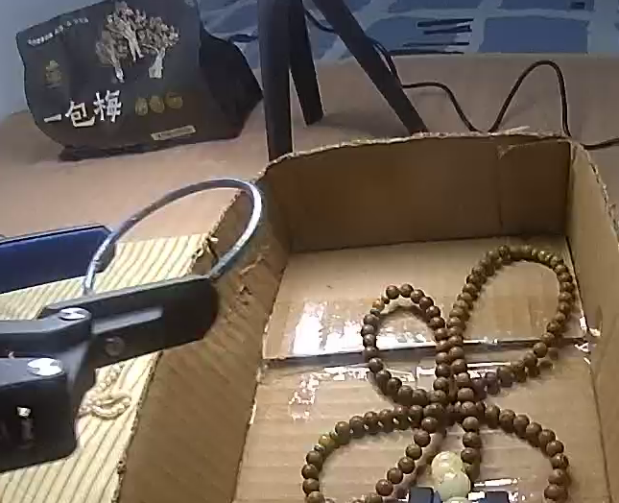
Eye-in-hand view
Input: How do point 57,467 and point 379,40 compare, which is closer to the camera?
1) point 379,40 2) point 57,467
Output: 2)
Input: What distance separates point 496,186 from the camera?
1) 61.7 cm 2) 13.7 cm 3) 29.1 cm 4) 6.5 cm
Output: 3)
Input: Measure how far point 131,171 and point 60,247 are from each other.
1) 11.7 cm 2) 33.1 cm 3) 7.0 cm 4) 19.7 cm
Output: 2)
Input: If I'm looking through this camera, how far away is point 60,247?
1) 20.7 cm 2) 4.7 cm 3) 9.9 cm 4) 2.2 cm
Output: 1)
